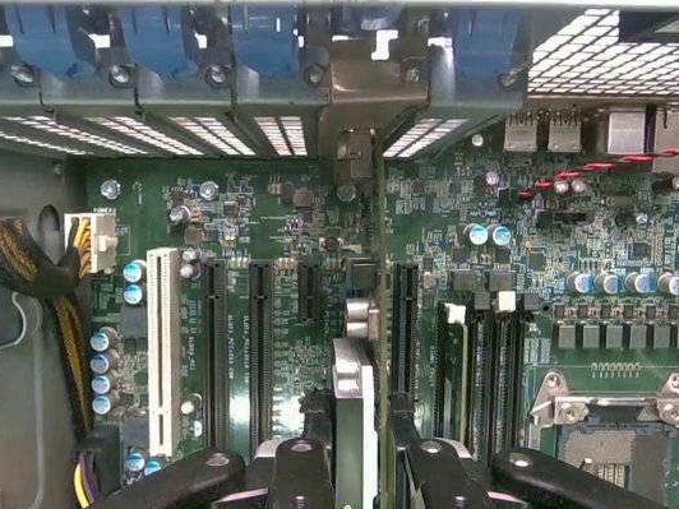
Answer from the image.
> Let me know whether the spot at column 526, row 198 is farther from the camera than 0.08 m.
yes
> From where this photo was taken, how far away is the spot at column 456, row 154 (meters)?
0.22
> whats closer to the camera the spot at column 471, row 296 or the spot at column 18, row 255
spot at column 18, row 255
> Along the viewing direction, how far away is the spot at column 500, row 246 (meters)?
0.22
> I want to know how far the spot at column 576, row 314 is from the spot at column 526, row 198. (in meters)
0.06
